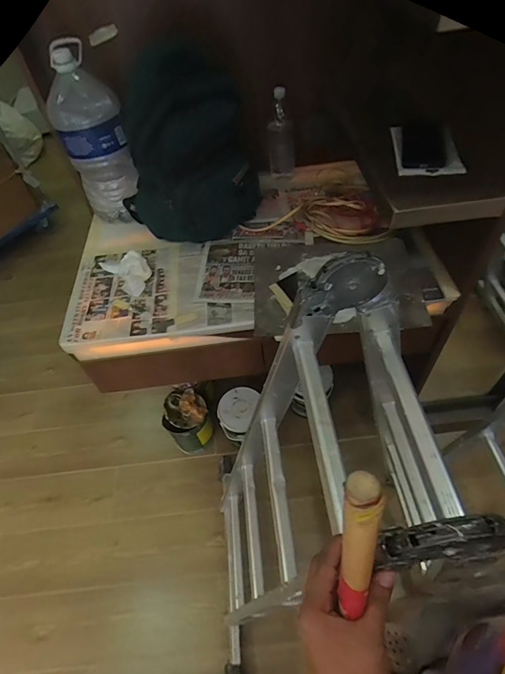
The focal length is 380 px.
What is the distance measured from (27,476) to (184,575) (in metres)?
0.798

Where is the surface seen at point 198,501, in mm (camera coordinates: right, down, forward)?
(-204, 620, 1445)

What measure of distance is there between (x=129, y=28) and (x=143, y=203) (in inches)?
16.92

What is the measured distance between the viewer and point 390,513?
4.531ft

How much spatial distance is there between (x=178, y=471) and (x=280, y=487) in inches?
34.61

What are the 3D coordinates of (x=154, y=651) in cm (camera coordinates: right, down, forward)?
(-30.2, 97.3, 118.4)

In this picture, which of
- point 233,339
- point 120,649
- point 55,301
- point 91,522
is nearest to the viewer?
point 233,339

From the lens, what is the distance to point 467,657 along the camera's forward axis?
35.1 cm

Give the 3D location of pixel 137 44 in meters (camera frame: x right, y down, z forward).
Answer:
(-0.303, -0.768, 1.006)

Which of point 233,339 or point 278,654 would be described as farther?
point 278,654

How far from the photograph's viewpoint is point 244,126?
1226 millimetres

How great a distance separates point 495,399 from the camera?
1.466 metres

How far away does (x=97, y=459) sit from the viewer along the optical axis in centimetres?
165.3

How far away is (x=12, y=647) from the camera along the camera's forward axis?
1.239m

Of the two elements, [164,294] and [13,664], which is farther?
[13,664]

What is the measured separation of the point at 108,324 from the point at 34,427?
1.122m

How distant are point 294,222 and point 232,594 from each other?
111.2 cm

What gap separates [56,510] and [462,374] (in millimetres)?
1750

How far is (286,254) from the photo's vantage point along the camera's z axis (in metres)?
1.005

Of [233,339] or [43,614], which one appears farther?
[43,614]

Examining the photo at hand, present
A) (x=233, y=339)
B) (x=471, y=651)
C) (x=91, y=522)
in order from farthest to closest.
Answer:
(x=91, y=522) → (x=233, y=339) → (x=471, y=651)

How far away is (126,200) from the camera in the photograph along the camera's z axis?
1117 millimetres

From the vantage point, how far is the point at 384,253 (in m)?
0.985
